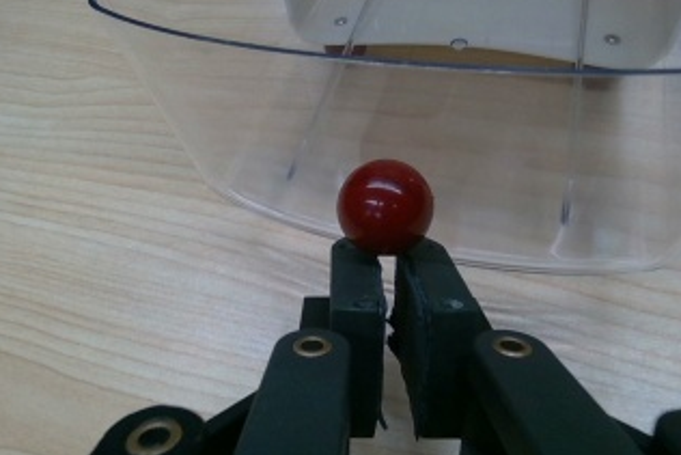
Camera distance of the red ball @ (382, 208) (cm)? 9.3cm
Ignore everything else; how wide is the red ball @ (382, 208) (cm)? 1.9cm
